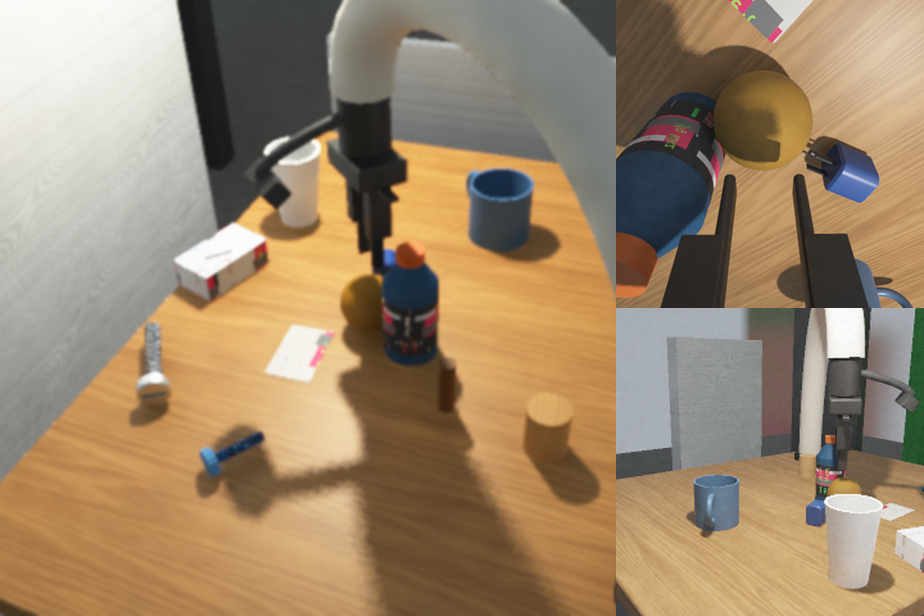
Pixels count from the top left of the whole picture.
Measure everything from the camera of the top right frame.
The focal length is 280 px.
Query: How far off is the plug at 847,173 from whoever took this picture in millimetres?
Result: 207 mm or so.
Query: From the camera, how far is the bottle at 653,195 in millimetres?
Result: Close to 135 mm.
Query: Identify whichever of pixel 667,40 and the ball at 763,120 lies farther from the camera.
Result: Pixel 667,40 is the more distant one.
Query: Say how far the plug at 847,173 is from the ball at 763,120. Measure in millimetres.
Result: Just about 85 mm.
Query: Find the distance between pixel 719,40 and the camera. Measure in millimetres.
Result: Looks like 195 mm.
